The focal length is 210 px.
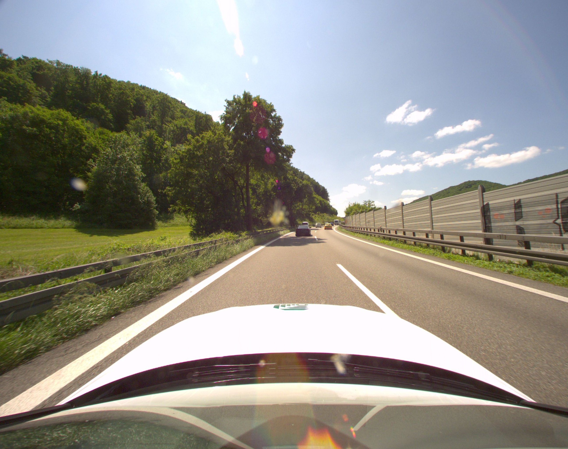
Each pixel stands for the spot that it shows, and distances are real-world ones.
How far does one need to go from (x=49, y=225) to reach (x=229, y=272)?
38.0 meters

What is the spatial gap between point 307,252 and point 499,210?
8686mm

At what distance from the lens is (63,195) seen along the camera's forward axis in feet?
141

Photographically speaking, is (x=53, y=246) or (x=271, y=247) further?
(x=53, y=246)

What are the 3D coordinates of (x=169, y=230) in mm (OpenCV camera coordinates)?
(-22967, 1326, 41385)

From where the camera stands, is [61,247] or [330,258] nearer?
[330,258]

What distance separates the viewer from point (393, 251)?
37.9 feet

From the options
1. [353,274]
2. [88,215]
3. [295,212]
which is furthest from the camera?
[295,212]

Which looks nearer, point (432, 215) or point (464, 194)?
point (464, 194)

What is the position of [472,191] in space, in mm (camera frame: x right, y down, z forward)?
(9187, -1561, 10587)

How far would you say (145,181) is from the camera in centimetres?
4883

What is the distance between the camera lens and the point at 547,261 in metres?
5.85

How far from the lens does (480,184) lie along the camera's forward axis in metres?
10.1

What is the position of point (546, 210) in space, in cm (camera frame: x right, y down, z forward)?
(912, -45, 749)

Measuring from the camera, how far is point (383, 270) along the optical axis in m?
6.95

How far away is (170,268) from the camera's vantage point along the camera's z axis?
5.53m

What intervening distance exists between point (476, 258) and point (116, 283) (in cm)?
1194

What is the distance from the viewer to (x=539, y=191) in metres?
7.67

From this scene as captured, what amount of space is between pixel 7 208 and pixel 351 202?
2940 inches

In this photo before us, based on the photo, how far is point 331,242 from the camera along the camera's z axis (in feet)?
57.1

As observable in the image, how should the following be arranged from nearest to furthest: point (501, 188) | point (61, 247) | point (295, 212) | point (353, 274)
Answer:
point (353, 274), point (501, 188), point (61, 247), point (295, 212)

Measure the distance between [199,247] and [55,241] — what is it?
86.0 feet

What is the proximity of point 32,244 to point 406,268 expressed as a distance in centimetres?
3263
